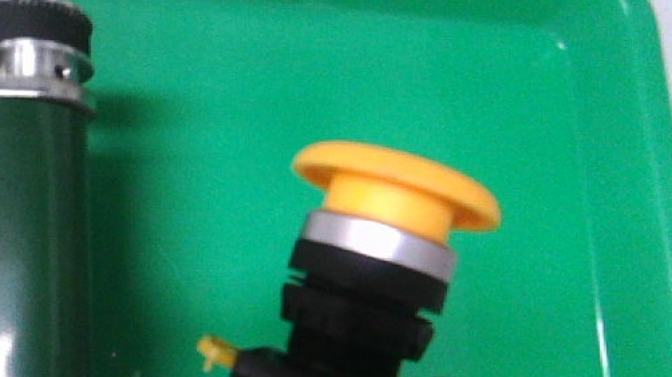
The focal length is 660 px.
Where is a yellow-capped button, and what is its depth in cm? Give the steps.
Pixel: (396, 187)
Edges: (294, 159), (500, 220)
Apparent size = √((500 − 294)² + (220 − 159)²) = 215 px
Actual size ≈ 4.0 cm
Depth = focal length × actual size ÷ apparent size = 660 × 4.0 ÷ 215 = 12.3 cm
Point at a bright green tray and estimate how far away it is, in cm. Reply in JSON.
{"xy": [509, 67], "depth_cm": 28.3}
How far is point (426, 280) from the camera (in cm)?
11.4
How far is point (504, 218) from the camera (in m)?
0.27
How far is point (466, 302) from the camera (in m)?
0.26
